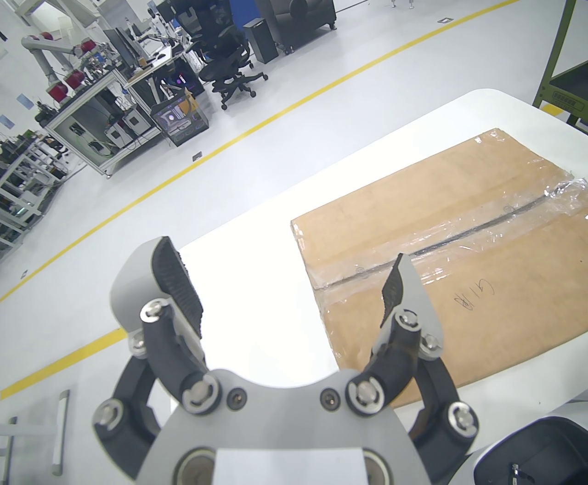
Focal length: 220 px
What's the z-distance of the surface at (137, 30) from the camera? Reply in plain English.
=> 4.53 m, roughly.
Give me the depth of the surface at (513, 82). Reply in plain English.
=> Depth: 1.28 m.
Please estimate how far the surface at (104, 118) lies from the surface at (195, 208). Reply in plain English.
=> They're about 2.33 m apart.
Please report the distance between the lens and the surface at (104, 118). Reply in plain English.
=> Approximately 2.71 m.
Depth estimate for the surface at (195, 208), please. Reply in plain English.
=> That's 1.78 m.
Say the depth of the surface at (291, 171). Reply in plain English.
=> The surface at (291, 171) sits about 1.59 m away.
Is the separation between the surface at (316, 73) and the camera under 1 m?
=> Nope.
